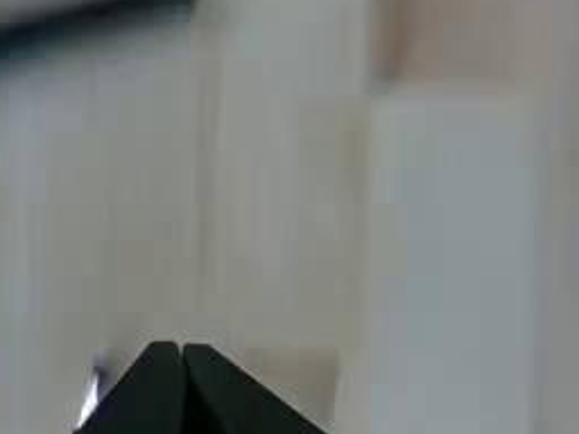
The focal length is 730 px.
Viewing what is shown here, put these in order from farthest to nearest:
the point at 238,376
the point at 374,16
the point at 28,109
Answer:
the point at 374,16 → the point at 28,109 → the point at 238,376

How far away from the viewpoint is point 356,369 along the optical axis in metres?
0.185

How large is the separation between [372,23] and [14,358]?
120mm

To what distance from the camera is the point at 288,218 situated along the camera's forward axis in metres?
0.183

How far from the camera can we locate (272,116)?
0.184 metres

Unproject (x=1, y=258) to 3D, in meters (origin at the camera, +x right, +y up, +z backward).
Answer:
(-0.069, -0.010, -0.166)

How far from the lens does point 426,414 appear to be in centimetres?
18.9

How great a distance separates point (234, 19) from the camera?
0.183 meters

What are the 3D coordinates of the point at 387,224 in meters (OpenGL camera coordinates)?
(0.023, -0.002, -0.189)

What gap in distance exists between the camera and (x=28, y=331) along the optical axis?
0.167 meters

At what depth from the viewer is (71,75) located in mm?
173

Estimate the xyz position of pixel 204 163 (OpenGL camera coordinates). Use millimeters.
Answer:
(-21, 13, -179)

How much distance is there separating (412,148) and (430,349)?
50 mm

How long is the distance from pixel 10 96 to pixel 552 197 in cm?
13.6

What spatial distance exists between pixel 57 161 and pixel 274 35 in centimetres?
6.1

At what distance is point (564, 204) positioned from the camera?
0.200 meters

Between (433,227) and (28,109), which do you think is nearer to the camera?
(28,109)

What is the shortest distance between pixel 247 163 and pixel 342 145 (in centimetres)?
2.4

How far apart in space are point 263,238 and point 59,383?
6.1cm

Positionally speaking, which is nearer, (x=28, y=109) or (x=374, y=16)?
(x=28, y=109)

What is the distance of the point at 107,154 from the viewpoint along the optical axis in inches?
6.84

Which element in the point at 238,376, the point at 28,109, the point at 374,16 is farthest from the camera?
the point at 374,16

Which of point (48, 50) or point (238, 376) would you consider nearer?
point (238, 376)
